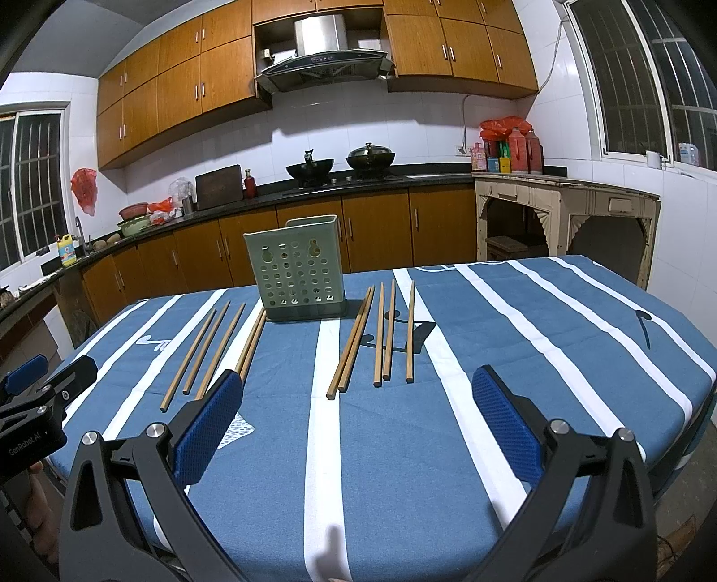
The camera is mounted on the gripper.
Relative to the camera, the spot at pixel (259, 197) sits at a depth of 185 cm.
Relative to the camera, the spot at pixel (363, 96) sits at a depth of 174 cm.
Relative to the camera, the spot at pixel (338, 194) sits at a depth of 149 cm.
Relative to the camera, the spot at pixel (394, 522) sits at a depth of 14 cm.
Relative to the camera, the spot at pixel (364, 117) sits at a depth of 181 cm.
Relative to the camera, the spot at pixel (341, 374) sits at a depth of 29 cm.
